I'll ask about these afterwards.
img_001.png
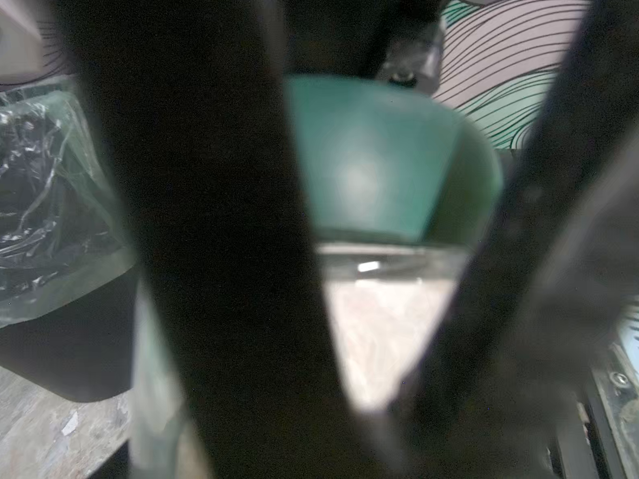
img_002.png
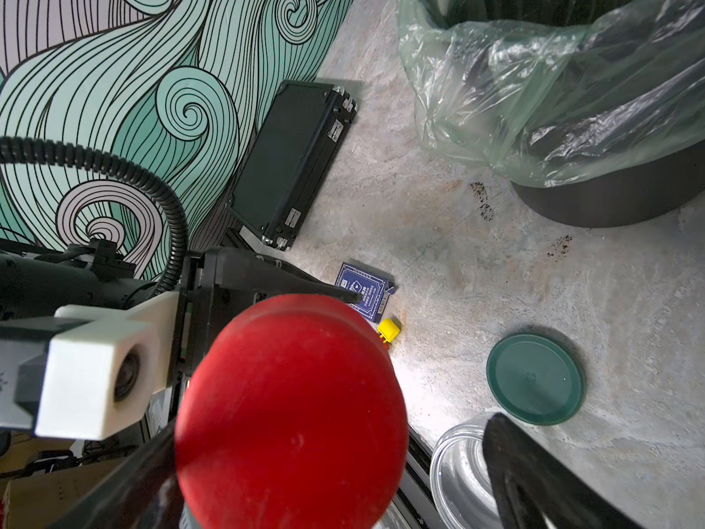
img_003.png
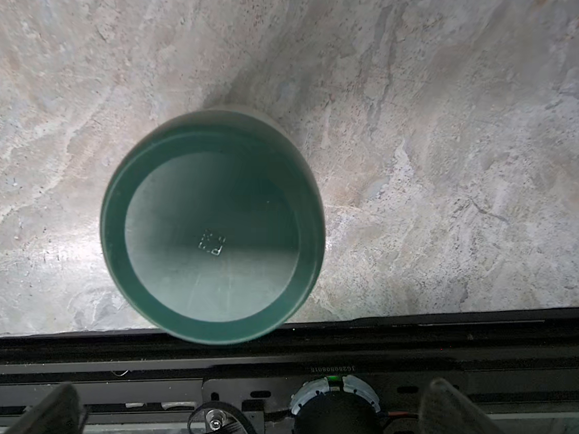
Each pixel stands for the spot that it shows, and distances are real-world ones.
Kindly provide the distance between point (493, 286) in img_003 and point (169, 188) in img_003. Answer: approximately 25.9 centimetres
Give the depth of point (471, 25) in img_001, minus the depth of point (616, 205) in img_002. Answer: 18.0 centimetres
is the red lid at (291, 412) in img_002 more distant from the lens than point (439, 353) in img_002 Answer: no
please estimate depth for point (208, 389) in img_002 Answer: approximately 7.5 centimetres
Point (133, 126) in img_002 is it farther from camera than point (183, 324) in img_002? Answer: yes
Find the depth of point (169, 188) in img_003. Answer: approximately 11.1 centimetres
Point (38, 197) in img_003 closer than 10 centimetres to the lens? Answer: no
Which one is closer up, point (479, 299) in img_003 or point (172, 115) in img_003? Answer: point (172, 115) in img_003
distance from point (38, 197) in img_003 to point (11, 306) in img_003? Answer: approximately 8.9 centimetres
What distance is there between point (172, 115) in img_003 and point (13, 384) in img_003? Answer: approximately 23.7 centimetres
